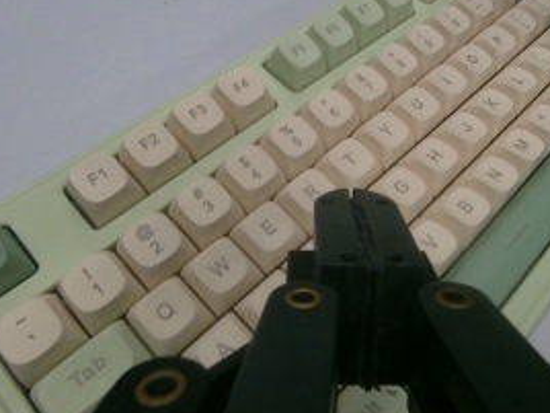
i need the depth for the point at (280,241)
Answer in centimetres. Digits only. 14
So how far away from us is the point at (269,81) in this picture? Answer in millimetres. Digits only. 173
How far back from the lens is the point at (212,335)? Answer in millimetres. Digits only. 122
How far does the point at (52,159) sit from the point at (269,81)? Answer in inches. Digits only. 4
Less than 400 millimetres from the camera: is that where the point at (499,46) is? Yes.
